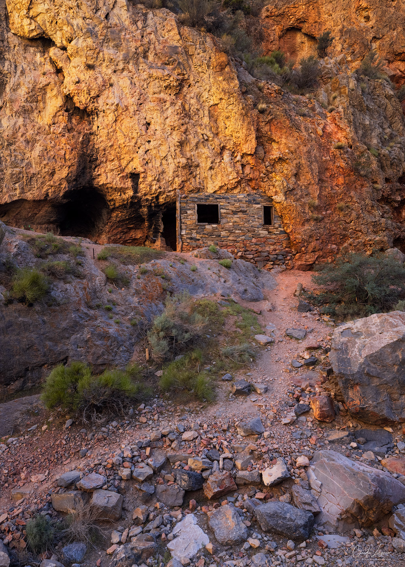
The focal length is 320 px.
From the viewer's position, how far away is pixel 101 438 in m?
4.57

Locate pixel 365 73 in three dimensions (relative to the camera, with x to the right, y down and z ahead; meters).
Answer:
(8.84, -11.44, 17.31)

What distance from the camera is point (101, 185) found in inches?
503

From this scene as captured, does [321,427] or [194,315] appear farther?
[194,315]

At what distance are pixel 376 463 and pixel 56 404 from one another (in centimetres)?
461

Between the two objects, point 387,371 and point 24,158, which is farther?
point 24,158

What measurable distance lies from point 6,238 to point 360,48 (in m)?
22.0

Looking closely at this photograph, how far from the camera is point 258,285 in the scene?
11.1 metres

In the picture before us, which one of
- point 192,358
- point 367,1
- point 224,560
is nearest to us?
point 224,560

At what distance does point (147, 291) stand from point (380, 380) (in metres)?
5.20

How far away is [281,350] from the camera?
22.7 ft

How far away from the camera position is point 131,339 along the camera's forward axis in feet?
21.2

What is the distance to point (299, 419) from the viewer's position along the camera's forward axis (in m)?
4.88

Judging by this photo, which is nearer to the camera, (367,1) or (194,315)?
(194,315)

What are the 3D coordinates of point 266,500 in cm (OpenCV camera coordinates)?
(76, 258, 377)

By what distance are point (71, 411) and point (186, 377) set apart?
1.86 m

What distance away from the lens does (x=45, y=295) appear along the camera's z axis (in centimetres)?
607

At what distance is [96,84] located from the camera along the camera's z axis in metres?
12.4

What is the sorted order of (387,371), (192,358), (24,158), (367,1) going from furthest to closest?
(367,1) → (24,158) → (192,358) → (387,371)

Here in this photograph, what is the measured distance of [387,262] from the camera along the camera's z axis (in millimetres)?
9305

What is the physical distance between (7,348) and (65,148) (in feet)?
32.2

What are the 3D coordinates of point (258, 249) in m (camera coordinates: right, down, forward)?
(2.28, -1.37, 12.92)

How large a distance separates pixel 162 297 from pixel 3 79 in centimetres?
1171
